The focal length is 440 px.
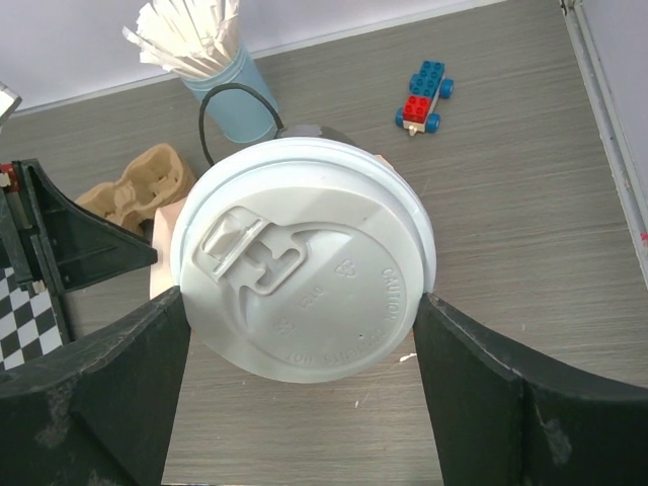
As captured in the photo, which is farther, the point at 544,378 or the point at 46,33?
the point at 46,33

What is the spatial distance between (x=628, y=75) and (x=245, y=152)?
622 millimetres

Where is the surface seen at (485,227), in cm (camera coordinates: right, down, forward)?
(21.7, -2.1, 59.5)

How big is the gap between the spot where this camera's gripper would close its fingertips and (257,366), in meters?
0.028

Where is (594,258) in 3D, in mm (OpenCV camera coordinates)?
(336, 20, 549)

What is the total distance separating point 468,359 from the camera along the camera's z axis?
98 mm

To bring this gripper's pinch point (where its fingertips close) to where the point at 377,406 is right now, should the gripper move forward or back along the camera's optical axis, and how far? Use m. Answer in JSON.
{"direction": "forward", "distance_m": 0.400}

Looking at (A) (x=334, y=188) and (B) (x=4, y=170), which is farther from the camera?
(B) (x=4, y=170)

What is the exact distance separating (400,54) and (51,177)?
691 mm

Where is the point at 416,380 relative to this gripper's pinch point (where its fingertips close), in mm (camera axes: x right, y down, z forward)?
(123, 152, 400)

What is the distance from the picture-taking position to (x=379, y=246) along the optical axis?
0.426ft

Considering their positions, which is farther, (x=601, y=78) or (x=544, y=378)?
(x=601, y=78)

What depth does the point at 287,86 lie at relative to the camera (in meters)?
0.765

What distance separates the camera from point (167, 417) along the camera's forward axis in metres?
0.119

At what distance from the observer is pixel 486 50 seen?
0.692 m

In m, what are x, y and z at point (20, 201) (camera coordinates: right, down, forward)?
(-0.215, -0.029, 0.302)

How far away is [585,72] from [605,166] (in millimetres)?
153

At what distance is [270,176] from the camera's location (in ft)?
0.403

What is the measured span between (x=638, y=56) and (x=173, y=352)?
64.2cm

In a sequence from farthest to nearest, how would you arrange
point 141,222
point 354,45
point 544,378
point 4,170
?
1. point 354,45
2. point 141,222
3. point 4,170
4. point 544,378

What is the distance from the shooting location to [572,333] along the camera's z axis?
52.6 centimetres

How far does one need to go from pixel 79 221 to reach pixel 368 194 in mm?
289

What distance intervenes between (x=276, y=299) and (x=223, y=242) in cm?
2.6

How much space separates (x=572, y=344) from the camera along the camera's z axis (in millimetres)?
521

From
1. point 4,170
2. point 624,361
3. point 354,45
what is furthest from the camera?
point 354,45

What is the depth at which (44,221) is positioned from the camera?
0.312 m

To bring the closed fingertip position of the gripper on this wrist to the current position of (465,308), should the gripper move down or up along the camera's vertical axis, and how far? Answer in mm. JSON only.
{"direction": "down", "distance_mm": 64}
